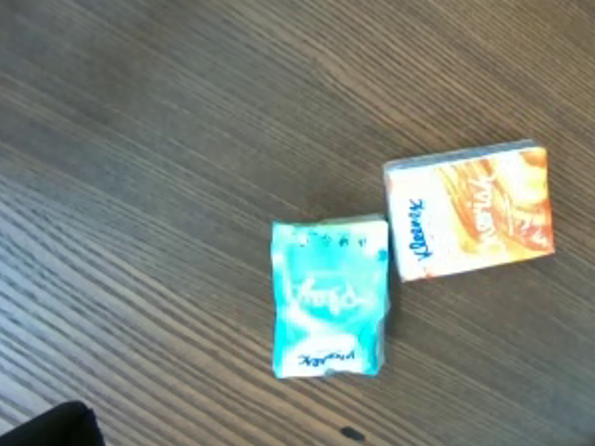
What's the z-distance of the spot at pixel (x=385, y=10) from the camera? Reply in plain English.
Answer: Seen from the camera, the spot at pixel (x=385, y=10) lies at a depth of 29.2 cm.
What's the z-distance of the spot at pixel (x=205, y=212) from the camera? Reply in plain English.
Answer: Seen from the camera, the spot at pixel (x=205, y=212) lies at a depth of 31.5 cm.
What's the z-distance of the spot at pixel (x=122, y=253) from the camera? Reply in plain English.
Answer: Seen from the camera, the spot at pixel (x=122, y=253) lies at a depth of 32.1 cm.
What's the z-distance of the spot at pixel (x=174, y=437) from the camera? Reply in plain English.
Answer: Seen from the camera, the spot at pixel (x=174, y=437) lies at a depth of 33.7 cm.
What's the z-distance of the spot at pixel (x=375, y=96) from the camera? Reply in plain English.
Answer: Seen from the camera, the spot at pixel (x=375, y=96) lies at a depth of 30.0 cm.
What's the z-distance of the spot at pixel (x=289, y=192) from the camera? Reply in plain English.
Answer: Seen from the camera, the spot at pixel (x=289, y=192) lies at a depth of 31.0 cm.
